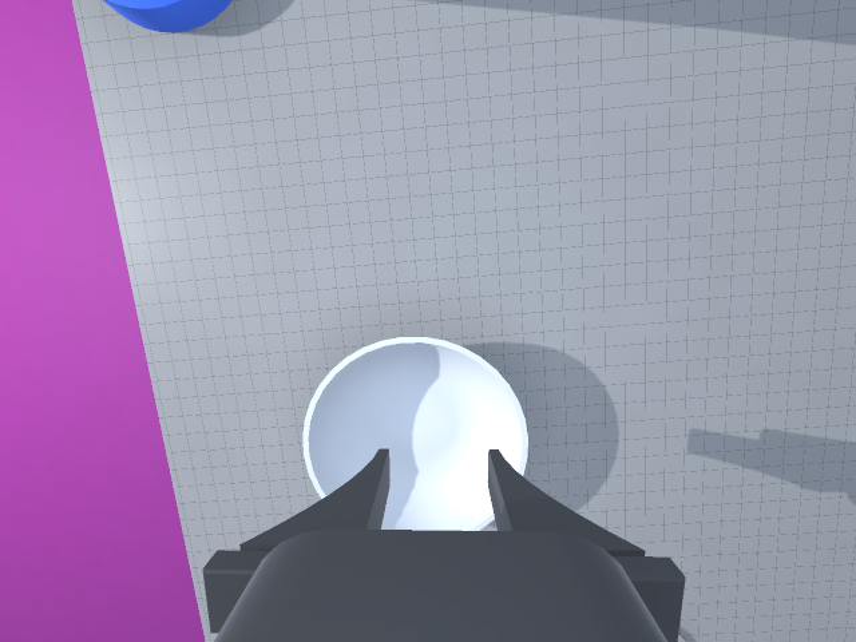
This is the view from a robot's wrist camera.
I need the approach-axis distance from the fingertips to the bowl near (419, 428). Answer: 0.082 m
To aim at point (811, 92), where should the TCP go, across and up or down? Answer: right: 0.192 m; up: 0.158 m
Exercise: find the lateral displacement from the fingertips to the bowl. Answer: left: 0.011 m
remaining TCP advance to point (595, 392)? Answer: 0.086 m
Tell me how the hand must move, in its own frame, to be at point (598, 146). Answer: right: 0.085 m; up: 0.133 m; forward: 0.088 m
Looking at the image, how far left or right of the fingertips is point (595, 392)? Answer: right: 0.093 m
